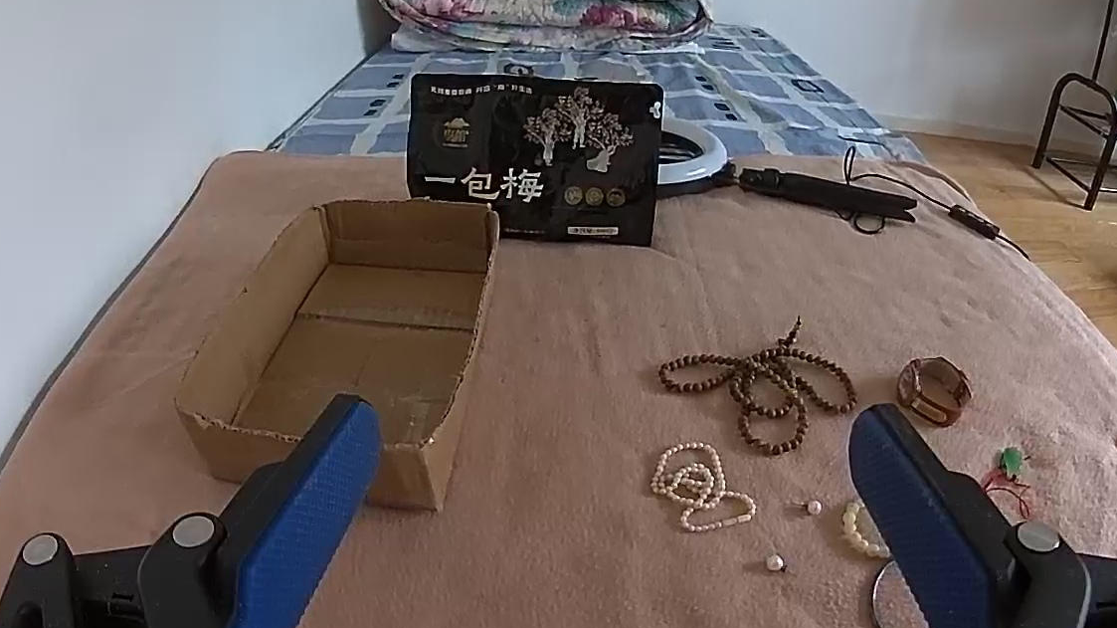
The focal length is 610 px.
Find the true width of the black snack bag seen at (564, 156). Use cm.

About 14.7 cm.

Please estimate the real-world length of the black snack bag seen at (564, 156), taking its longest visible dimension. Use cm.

About 23.3 cm.

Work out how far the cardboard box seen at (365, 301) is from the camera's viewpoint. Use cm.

About 47.0 cm.

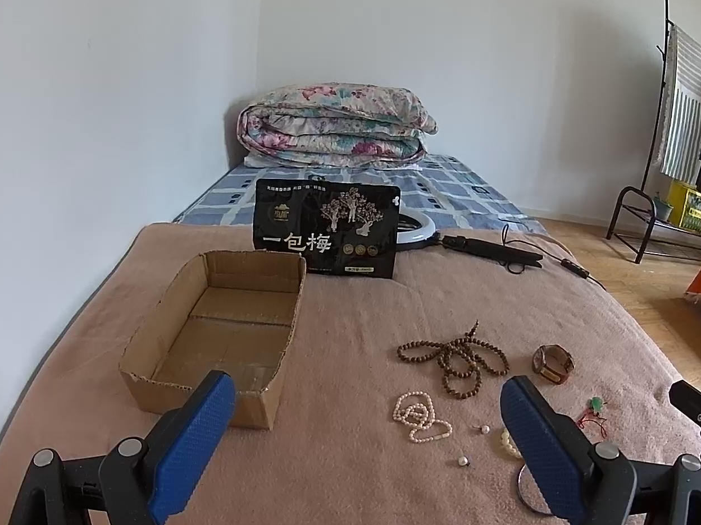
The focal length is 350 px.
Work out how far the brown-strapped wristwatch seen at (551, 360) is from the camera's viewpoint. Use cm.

About 41.7 cm.

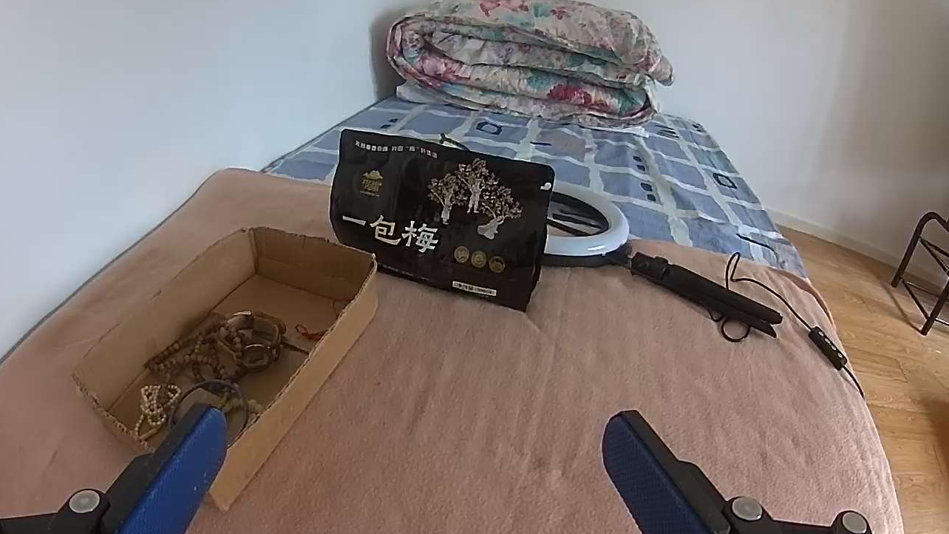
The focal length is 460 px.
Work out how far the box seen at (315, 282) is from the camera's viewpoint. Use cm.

About 47.0 cm.

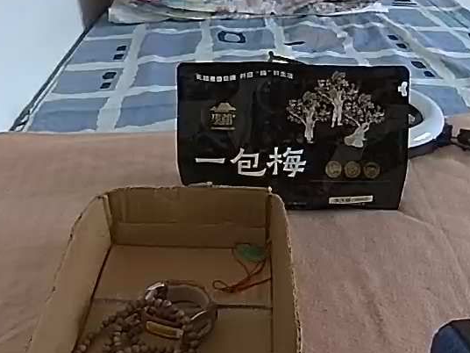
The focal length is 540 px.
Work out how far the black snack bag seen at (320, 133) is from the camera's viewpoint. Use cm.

About 53.4 cm.

